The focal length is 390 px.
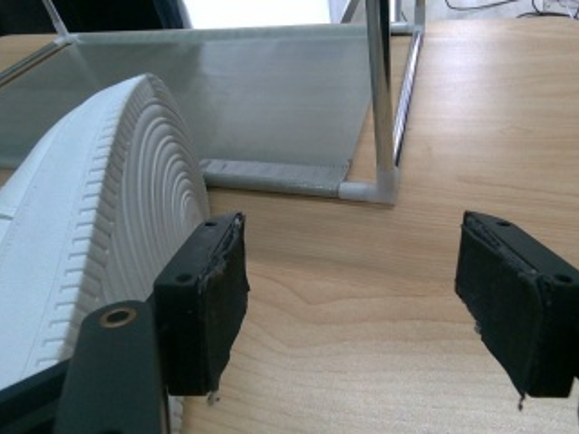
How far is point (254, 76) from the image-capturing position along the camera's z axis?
389mm

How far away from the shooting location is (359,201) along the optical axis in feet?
0.823

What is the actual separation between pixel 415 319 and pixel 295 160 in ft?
0.479

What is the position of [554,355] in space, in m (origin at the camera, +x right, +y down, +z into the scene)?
(0.048, 0.025, 0.067)

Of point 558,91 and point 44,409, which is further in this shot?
point 558,91

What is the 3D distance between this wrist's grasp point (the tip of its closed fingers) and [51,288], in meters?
0.087

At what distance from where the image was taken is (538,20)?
38.5cm

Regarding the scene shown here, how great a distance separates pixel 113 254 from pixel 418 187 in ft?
0.611

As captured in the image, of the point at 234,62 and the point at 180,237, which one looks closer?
the point at 180,237

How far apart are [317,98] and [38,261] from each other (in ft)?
0.878

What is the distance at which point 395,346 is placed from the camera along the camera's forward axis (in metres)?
0.183

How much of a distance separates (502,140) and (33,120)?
16.69 inches

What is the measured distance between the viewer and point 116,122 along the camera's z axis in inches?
6.20

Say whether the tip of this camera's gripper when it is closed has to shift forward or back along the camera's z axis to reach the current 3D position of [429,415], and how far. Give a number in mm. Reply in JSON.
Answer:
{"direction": "forward", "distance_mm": 49}

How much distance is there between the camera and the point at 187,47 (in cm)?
46.8

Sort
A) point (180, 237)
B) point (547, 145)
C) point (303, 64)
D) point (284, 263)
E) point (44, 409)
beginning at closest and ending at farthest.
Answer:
point (44, 409)
point (180, 237)
point (284, 263)
point (547, 145)
point (303, 64)

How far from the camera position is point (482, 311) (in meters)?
0.087

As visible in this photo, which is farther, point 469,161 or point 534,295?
point 469,161

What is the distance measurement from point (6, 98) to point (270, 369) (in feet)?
1.455

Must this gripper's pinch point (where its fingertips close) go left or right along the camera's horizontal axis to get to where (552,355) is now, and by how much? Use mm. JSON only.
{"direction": "right", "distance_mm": 30}

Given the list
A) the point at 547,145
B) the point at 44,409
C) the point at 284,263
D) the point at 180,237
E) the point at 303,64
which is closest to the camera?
the point at 44,409

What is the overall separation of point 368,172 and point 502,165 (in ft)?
0.291

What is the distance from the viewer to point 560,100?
29.0 cm

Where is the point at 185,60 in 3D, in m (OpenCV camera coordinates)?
(-0.114, -0.173, 0.442)

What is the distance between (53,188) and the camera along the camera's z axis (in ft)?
0.458

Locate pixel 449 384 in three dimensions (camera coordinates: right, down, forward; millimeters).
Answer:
(70, 73, 167)

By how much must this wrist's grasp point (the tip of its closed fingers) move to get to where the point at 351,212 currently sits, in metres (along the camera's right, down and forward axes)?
(0.023, -0.009, 0.134)
